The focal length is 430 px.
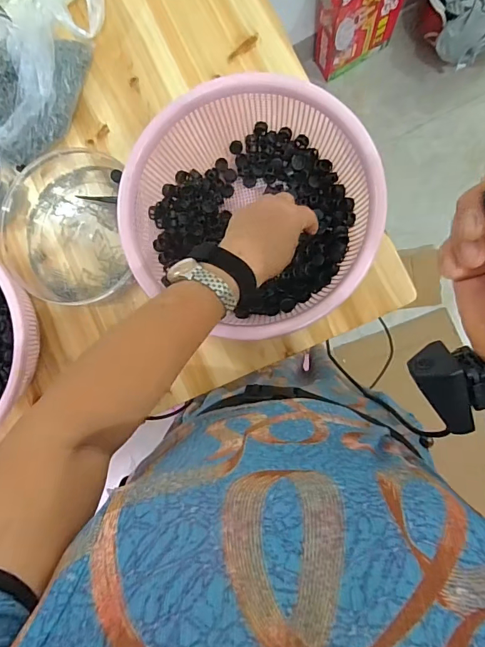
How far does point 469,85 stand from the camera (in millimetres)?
1243

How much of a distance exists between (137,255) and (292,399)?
228mm

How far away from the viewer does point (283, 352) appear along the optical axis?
0.548m

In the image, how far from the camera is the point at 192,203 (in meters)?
0.541

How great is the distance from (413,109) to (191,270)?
3.950ft

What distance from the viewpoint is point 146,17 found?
57.1cm

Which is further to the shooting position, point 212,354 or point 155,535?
point 212,354

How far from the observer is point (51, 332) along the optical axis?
596mm

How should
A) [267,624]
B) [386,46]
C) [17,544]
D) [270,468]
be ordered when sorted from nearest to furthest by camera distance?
[267,624]
[17,544]
[270,468]
[386,46]

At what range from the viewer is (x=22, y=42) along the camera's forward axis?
1.639 ft

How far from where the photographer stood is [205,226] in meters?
0.538

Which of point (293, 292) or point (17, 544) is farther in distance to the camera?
point (293, 292)

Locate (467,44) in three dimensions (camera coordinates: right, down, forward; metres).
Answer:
(0.573, -0.712, 1.093)

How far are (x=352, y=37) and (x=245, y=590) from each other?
132.2cm

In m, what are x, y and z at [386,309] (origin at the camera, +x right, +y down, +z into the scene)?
(0.175, -0.018, 0.536)

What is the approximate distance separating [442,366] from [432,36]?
123.9 cm

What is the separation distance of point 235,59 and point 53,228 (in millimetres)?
337

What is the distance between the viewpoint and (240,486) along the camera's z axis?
0.230 metres

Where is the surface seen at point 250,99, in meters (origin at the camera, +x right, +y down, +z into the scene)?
(0.008, -0.273, 0.513)

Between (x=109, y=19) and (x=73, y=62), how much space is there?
8.3cm

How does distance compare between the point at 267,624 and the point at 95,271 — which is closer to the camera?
the point at 267,624

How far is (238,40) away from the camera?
0.556m

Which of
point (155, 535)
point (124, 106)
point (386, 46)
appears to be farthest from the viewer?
point (386, 46)
